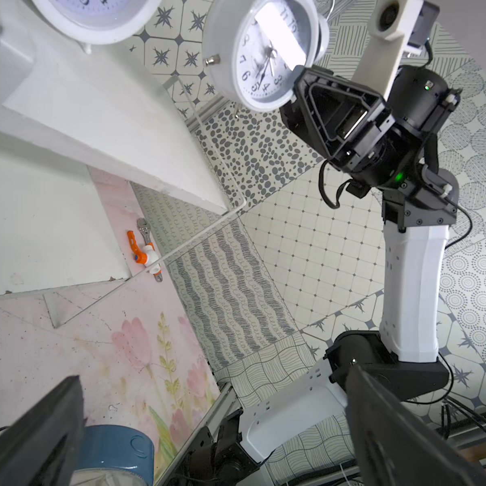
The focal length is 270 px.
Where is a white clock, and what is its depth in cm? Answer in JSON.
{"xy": [261, 36], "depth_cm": 20.0}
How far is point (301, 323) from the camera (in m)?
0.765
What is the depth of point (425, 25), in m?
0.245
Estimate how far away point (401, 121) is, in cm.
30.8
